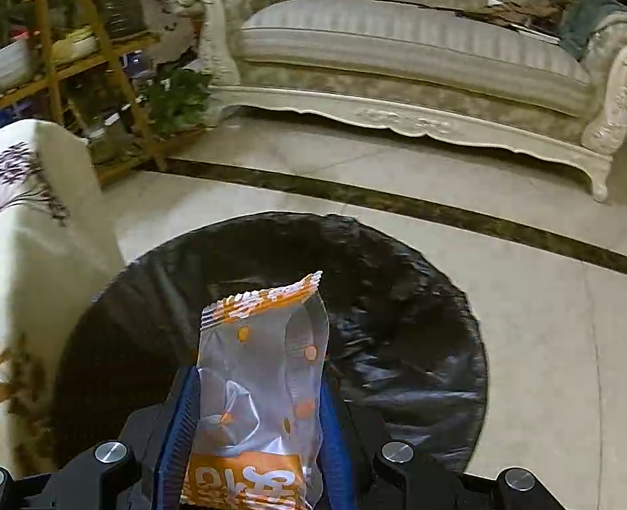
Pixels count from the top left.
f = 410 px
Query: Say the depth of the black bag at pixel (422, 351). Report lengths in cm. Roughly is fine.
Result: 27 centimeters
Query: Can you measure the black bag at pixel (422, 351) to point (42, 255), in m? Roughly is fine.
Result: 0.26 meters
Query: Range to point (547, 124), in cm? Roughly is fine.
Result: 122 centimeters
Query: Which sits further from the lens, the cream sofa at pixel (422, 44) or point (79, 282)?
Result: the cream sofa at pixel (422, 44)
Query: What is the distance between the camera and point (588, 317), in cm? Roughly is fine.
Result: 93 centimeters
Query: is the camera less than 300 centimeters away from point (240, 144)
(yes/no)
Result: yes
